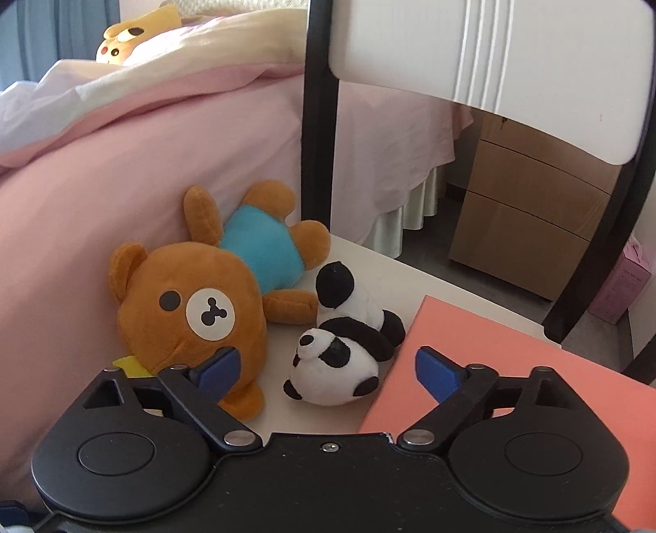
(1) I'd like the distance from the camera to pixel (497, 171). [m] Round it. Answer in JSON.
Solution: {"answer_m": 0.61}
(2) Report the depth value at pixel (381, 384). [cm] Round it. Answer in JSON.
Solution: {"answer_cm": 21}
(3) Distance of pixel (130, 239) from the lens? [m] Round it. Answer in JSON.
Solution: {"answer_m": 0.19}
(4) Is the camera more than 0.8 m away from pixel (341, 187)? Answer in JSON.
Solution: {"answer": false}
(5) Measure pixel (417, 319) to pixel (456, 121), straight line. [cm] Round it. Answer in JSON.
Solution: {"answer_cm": 74}
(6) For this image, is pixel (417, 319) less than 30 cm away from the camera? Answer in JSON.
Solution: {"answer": true}
